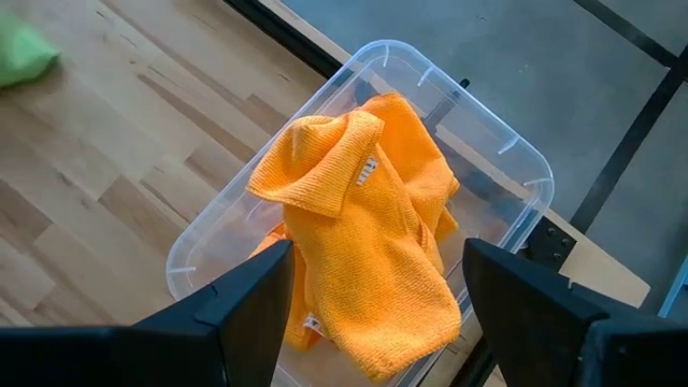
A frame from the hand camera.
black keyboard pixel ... black keyboard not found
